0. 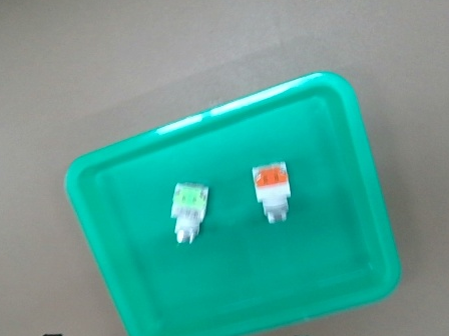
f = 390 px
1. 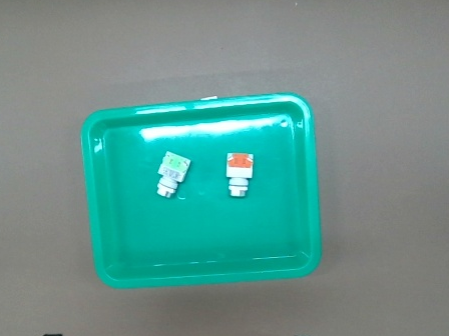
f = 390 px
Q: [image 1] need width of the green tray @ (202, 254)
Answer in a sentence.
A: The width of the green tray @ (202, 254) is 33.0 centimetres.
